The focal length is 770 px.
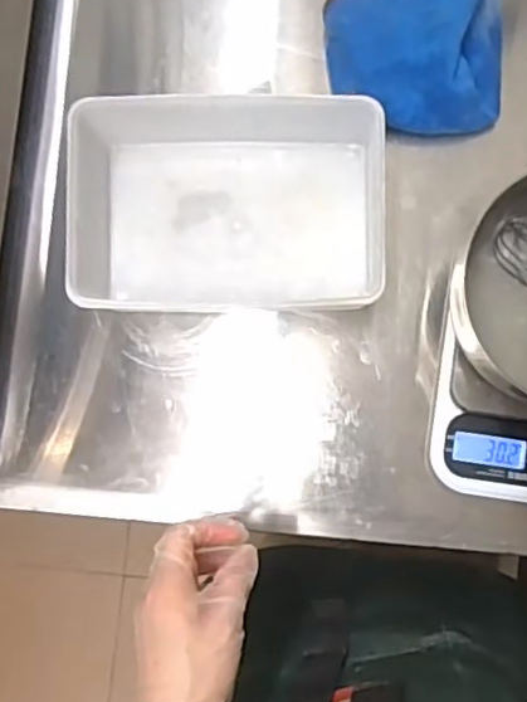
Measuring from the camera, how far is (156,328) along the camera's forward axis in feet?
1.997

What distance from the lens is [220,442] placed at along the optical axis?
598mm

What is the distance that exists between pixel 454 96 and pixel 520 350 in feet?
0.636

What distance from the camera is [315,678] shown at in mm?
520

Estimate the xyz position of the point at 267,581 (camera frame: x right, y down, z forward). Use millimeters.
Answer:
(5, 207, 687)

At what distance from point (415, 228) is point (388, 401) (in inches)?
5.45

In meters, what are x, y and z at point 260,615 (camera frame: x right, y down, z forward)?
(0.000, 0.218, 0.630)

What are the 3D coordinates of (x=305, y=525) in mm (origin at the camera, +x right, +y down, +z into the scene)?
(33, 133, 581)

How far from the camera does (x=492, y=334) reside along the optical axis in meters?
0.550

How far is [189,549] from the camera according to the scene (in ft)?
1.559

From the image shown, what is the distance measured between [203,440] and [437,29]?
1.152 feet

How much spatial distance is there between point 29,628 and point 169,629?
1041 mm

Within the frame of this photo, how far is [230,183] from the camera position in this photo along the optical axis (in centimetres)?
61.6

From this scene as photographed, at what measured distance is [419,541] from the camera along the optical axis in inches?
22.81

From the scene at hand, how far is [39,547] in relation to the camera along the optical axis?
52.44 inches

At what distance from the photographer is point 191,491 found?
594 millimetres

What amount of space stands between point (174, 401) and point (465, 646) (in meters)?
0.286

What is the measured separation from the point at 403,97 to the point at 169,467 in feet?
1.092
